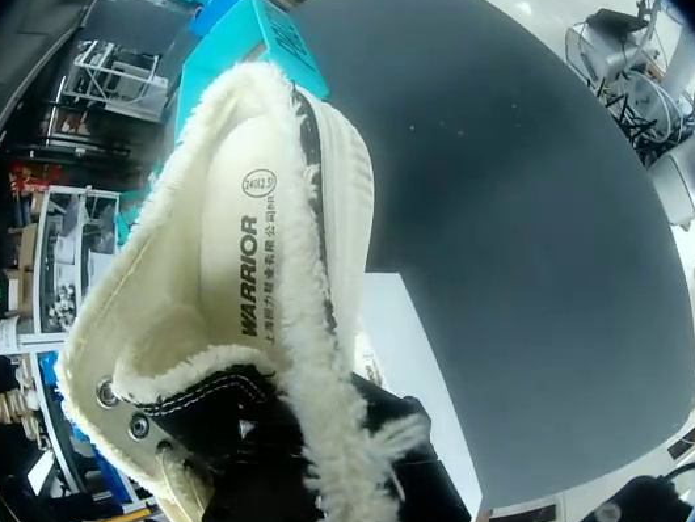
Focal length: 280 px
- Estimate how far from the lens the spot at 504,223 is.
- About 11.6 inches
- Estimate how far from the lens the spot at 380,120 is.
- About 15.3 inches
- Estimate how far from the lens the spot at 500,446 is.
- About 10.5 inches
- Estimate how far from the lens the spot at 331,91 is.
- About 17.4 inches
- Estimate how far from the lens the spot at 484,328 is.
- About 11.9 inches
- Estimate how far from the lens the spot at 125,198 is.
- About 59.5 inches
